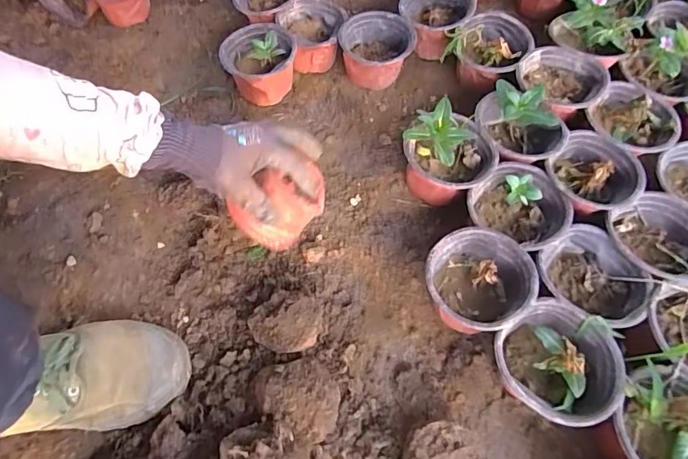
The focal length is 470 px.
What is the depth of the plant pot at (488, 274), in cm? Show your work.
Endpoints: (424, 279), (539, 279)
Actual size ≈ 11.5 cm
Size in the image = 539 − 424 = 115 px
Distance from the camera = focal length × actual size ÷ size in the image = 470 × 11.5 ÷ 115 = 47.0 cm
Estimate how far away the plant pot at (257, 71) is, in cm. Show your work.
Endpoints: (258, 23), (258, 106)
Actual size ≈ 11.3 cm
Size in the image = 106 − 23 = 83 px
Distance from the camera = focal length × actual size ÷ size in the image = 470 × 11.3 ÷ 83 = 64.0 cm
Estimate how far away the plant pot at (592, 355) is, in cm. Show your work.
Endpoints: (495, 360), (624, 361)
Actual size ≈ 11.8 cm
Size in the image = √((624 − 495)² + (361 − 360)²) = 129 px
Distance from the camera = focal length × actual size ÷ size in the image = 470 × 11.8 ÷ 129 = 43.0 cm
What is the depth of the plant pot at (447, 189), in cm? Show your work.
Endpoints: (406, 185), (484, 133)
Actual size ≈ 10.8 cm
Size in the image = √((484 − 406)² + (185 − 133)²) = 94 px
Distance from the camera = focal length × actual size ÷ size in the image = 470 × 10.8 ÷ 94 = 54.0 cm
